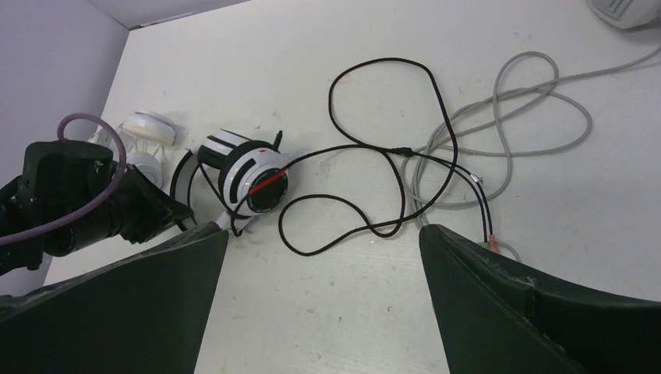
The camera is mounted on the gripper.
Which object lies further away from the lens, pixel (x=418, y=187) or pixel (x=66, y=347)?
pixel (x=418, y=187)
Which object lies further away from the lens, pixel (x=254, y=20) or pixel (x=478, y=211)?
pixel (x=254, y=20)
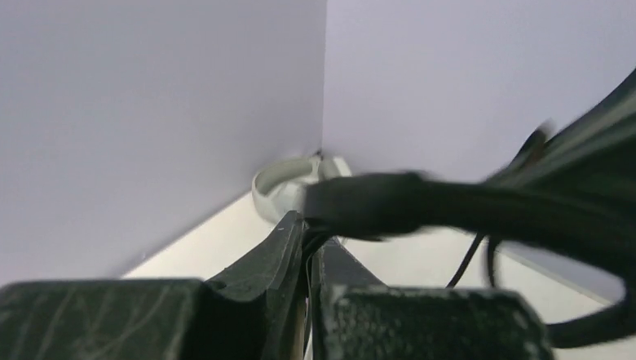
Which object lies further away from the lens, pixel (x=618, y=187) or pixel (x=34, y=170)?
pixel (x=34, y=170)
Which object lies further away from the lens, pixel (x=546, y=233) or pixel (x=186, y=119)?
pixel (x=186, y=119)
